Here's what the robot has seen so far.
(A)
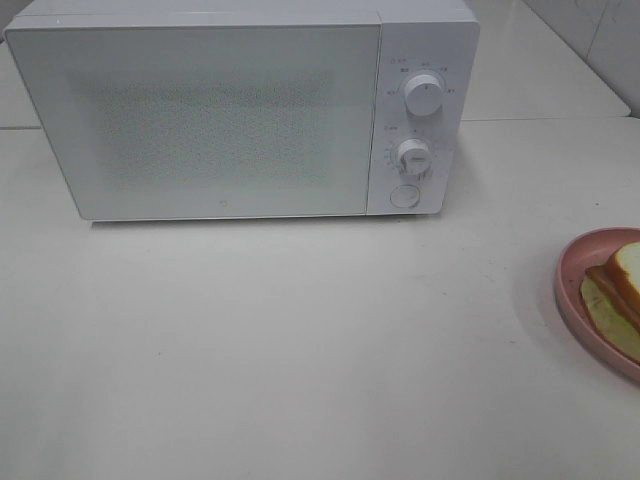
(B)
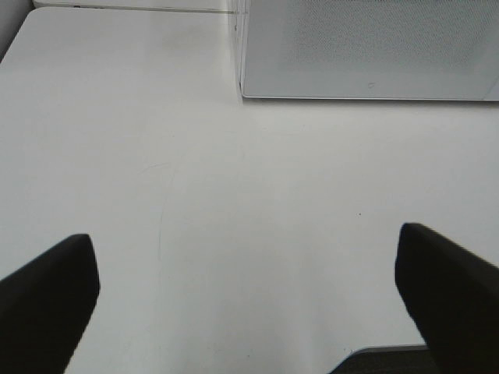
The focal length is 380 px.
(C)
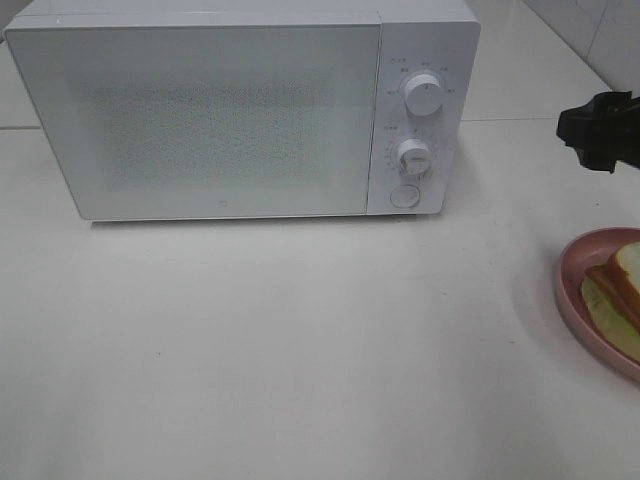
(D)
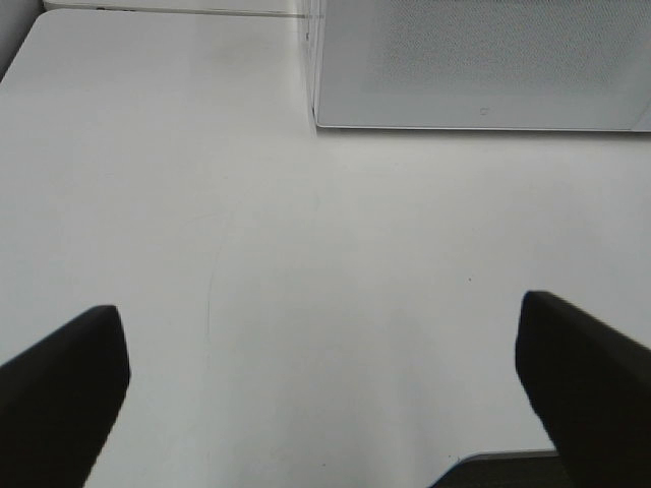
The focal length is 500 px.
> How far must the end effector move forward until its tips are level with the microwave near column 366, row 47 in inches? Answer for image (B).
16 inches
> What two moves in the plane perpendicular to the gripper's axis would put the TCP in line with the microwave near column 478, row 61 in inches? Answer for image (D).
Right 6 inches / up 2 inches
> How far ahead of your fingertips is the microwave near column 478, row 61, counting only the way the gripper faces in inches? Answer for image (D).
16 inches
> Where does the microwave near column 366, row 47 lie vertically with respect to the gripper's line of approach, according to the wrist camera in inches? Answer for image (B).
Up 2 inches
